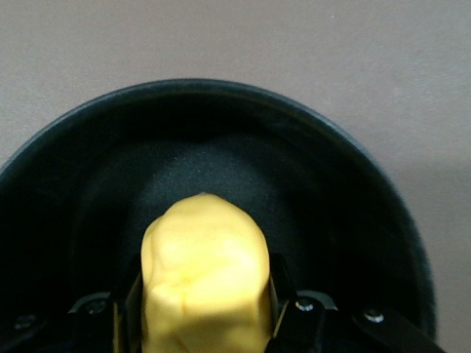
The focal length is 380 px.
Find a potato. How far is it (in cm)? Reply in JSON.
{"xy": [204, 290], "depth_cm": 12.6}
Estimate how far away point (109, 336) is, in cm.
9.8
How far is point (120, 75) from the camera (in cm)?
22.2
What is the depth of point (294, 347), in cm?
8.9
